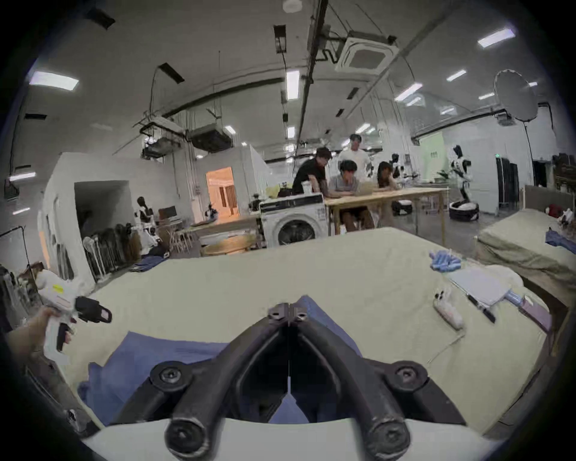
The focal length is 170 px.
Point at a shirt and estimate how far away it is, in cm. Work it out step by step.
Location: (309, 168)
Edges: (293, 183), (322, 166)
Size in the image = √((322 - 293)² + (183 - 166)²) = 34 px
Real size ≈ 46.5 cm
Depth = focal length · real size / size in the image = 170 · 46.5 / 34 = 232.5 cm
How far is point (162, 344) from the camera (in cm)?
30.6
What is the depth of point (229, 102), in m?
5.655
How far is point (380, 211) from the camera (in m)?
2.196
